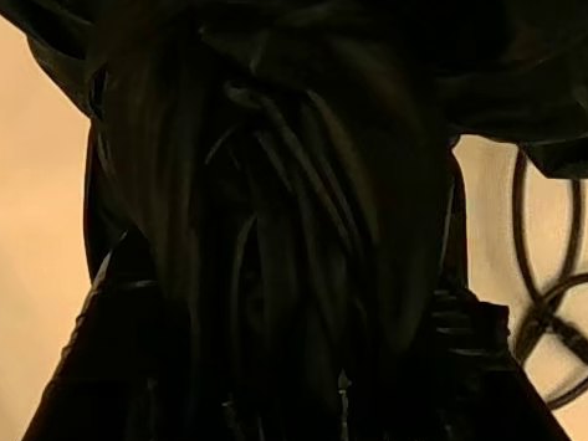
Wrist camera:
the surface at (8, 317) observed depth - 39.5 cm
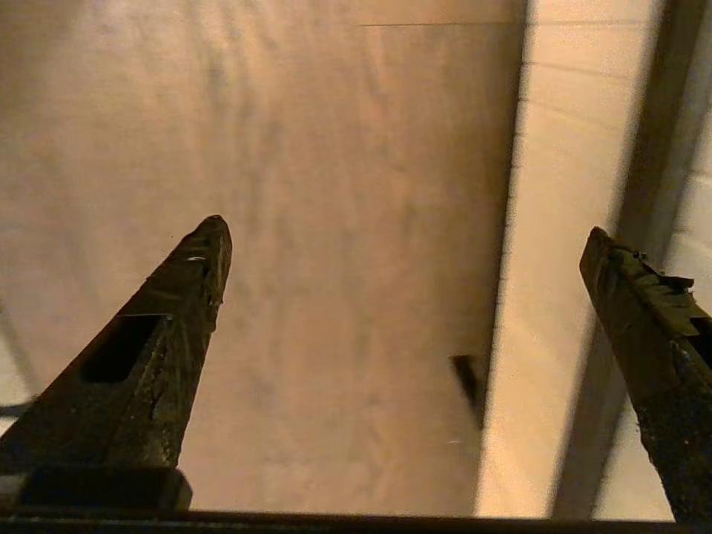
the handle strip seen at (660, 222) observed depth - 16.4 cm
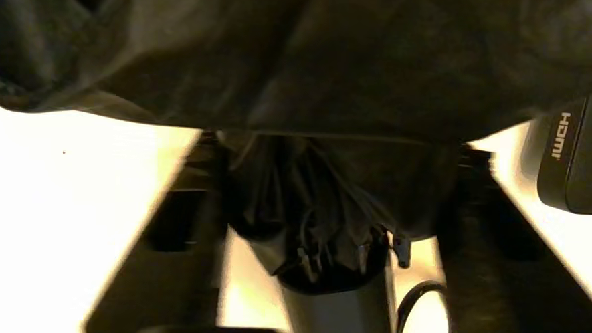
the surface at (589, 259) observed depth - 27.2 cm
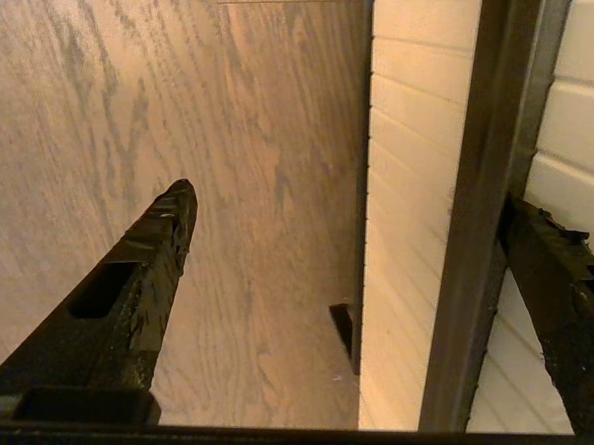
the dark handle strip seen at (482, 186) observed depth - 12.8 cm
